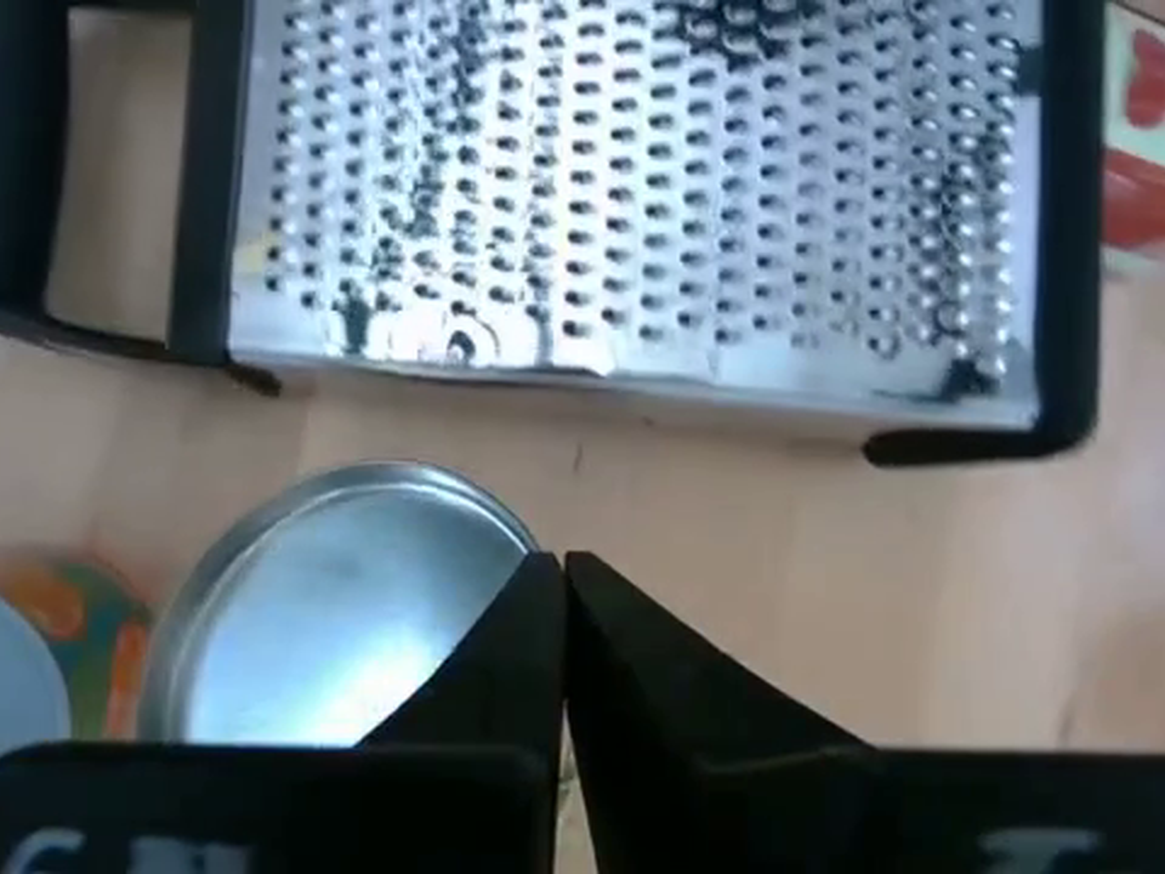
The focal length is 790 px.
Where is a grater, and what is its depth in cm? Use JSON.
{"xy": [709, 205], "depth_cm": 15.8}
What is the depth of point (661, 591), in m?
0.221
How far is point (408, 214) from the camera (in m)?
0.159
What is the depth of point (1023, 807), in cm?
3.5
